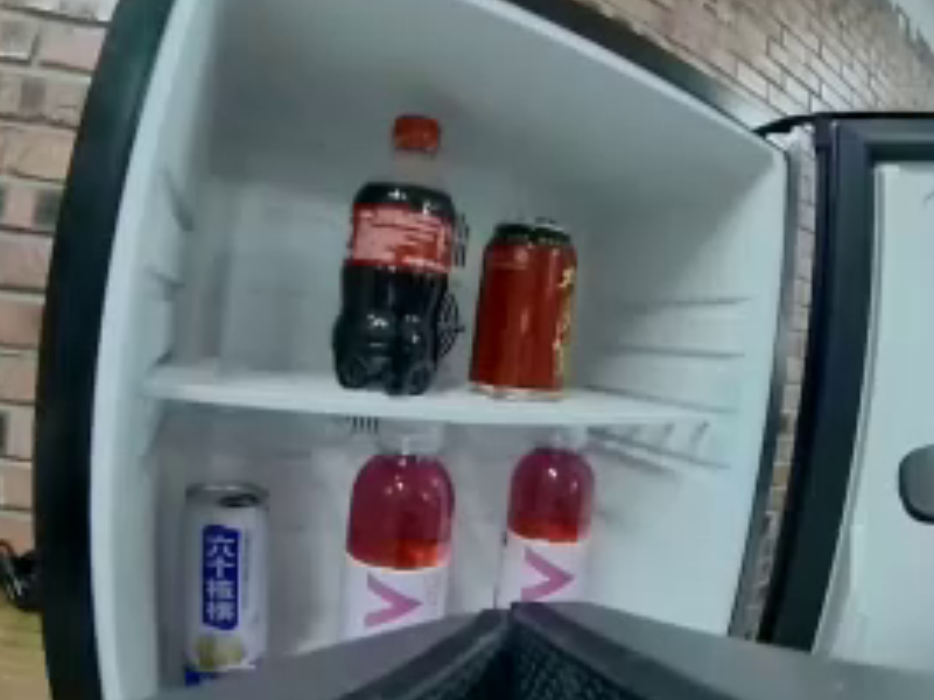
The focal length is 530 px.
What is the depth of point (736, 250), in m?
0.37
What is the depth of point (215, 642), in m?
0.26
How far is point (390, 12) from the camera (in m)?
0.23
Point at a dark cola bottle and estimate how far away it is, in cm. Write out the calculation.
Position in the image: (397, 274)
Opposite edges: (348, 255), (456, 255)
Size in pixels = 456 − 348 = 108 px
Physical size ≈ 6.0 cm
Depth = focal length × physical size / size in pixels = 530 × 6.0 / 108 = 29.4 cm
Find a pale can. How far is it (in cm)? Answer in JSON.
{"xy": [229, 582], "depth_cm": 25.7}
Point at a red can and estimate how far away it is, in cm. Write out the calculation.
Position in the image: (522, 309)
Opposite edges: (477, 301), (571, 312)
Size in pixels = √((571 − 477)² + (312 − 301)²) = 95 px
Physical size ≈ 6.1 cm
Depth = focal length × physical size / size in pixels = 530 × 6.1 / 95 = 34.0 cm
